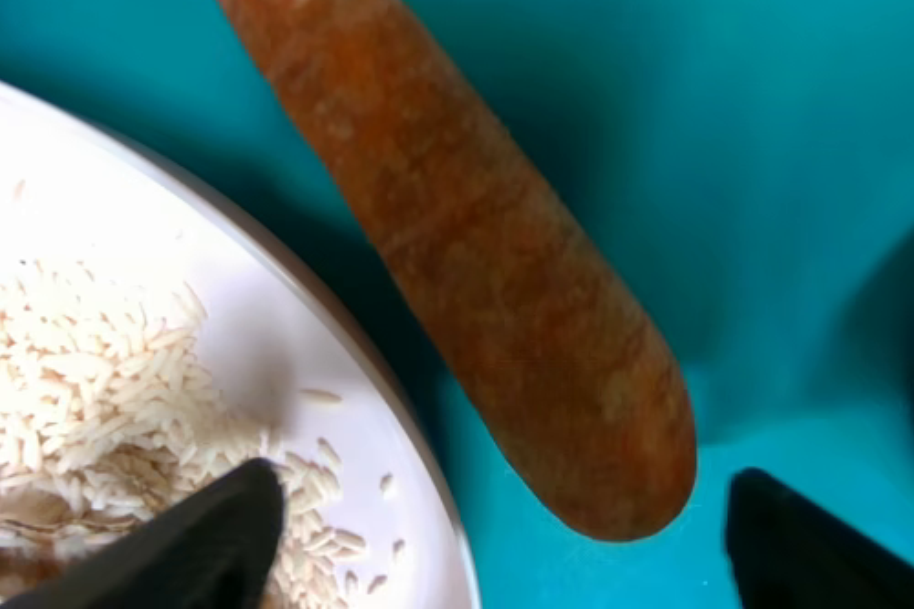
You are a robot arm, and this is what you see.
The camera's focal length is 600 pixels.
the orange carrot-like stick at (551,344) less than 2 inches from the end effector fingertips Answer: yes
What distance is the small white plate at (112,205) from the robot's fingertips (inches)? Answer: ~3.0 inches
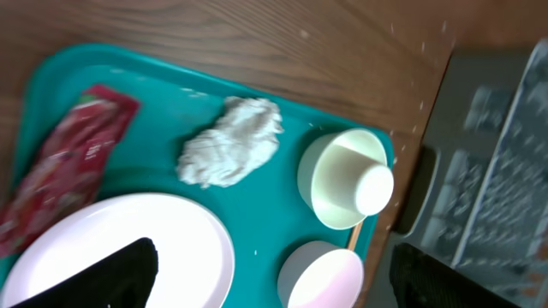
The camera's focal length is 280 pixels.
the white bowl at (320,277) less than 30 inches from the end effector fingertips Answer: yes
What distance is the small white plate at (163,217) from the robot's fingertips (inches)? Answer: ~8.1 inches
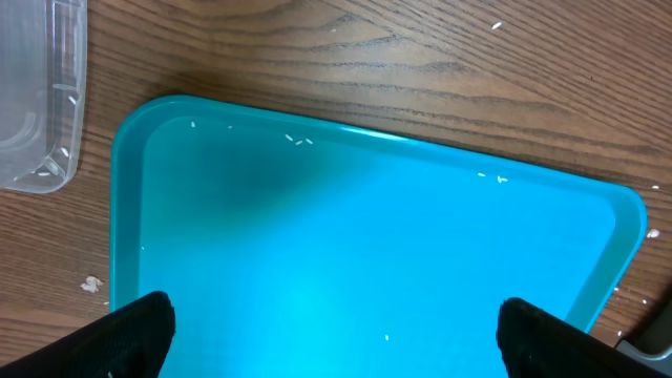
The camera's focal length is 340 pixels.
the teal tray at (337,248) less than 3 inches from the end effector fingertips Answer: no
